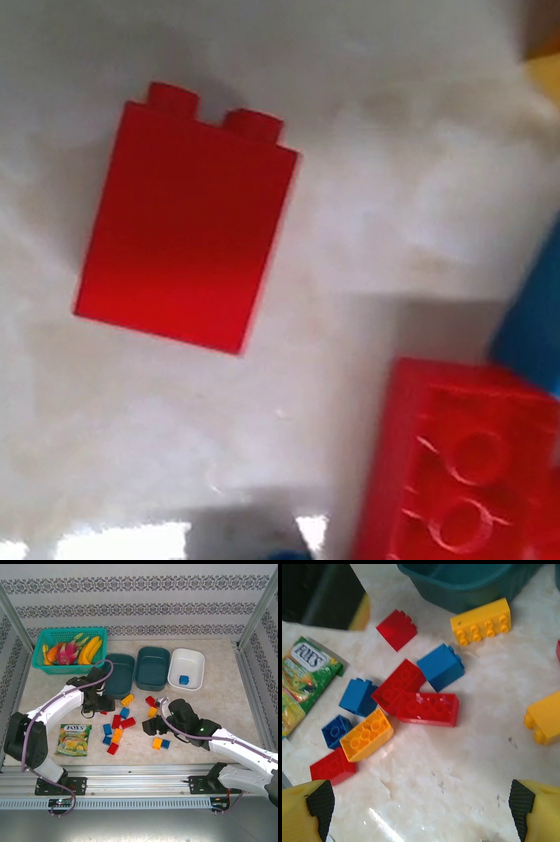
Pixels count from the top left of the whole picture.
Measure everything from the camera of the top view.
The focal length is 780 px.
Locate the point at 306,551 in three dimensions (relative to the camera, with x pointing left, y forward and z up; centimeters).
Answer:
(-0.6, 18.6, -6.6)

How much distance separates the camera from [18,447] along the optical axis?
169 mm

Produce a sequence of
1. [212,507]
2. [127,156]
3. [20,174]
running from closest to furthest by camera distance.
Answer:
1. [127,156]
2. [20,174]
3. [212,507]

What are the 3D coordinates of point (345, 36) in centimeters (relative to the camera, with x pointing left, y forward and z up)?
(-1.4, 16.6, 5.1)

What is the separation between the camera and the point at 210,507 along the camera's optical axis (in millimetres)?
179

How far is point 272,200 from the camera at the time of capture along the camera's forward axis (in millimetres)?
137

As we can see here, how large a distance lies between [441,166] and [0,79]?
0.095 m

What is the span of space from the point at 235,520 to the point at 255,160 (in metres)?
0.090

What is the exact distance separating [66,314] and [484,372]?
3.63 inches

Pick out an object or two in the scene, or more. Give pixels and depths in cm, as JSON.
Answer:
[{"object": "red brick", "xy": [186, 220], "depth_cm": 13.5}]

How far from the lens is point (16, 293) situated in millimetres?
163

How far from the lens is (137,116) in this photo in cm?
13.1

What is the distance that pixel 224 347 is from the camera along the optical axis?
14.3 cm

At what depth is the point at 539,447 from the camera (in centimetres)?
16.7

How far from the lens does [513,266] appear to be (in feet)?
0.597

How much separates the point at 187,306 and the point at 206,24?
6.0cm

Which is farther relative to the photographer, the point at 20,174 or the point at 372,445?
the point at 372,445

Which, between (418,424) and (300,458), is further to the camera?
(300,458)
